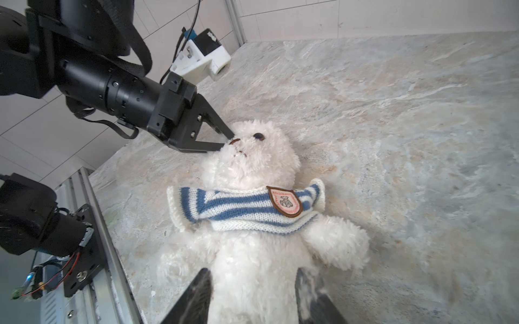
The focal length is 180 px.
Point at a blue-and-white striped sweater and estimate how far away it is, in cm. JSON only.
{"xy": [235, 209], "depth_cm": 17.2}
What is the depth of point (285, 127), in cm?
36.8
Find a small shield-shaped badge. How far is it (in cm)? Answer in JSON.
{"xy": [287, 204], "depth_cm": 17.7}
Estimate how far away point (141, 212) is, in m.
0.368
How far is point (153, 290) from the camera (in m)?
0.265
